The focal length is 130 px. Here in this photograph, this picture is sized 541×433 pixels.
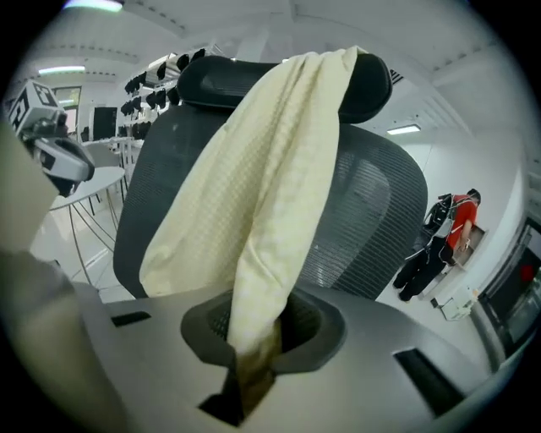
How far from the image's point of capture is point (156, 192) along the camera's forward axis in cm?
16.7

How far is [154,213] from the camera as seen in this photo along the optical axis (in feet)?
0.537

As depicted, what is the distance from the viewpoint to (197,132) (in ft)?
0.544
